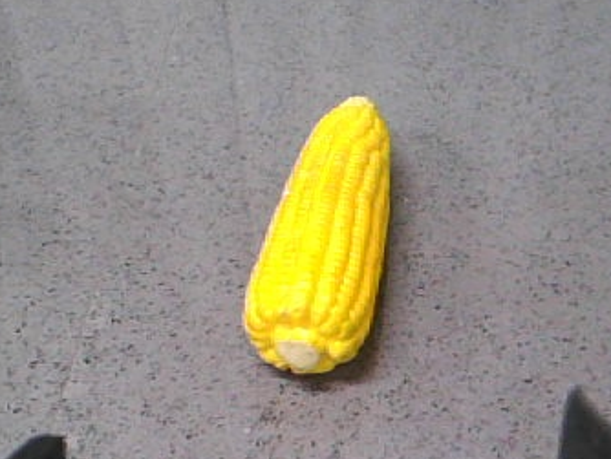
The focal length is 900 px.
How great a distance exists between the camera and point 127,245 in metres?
0.433

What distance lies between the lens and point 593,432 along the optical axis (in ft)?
0.348

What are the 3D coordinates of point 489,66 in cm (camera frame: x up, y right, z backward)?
(9.9, 11.2, -55.4)

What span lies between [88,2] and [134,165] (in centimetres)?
20.6

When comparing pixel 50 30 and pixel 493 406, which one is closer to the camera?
pixel 493 406

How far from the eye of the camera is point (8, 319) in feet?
1.306

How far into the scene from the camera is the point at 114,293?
40.9cm

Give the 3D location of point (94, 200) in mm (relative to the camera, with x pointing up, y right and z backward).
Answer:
(15, -109, -463)

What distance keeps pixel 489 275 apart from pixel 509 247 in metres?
0.023

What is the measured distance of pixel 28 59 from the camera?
1.899ft

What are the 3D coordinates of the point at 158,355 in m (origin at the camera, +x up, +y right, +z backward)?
(-0.053, -0.062, -0.378)

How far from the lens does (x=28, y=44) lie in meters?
0.594

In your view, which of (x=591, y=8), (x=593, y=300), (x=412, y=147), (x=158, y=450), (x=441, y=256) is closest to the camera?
(x=158, y=450)

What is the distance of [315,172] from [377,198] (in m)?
0.030

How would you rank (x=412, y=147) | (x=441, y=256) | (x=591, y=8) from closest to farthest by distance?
(x=441, y=256), (x=412, y=147), (x=591, y=8)

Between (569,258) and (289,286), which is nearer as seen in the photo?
(289,286)

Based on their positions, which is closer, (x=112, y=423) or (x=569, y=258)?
(x=112, y=423)

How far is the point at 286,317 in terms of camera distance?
0.339 meters

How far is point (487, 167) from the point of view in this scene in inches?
18.65

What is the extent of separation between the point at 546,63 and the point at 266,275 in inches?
11.21

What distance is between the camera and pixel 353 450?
337 millimetres

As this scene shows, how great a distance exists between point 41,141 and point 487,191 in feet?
0.810

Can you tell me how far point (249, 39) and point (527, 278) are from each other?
0.893 ft
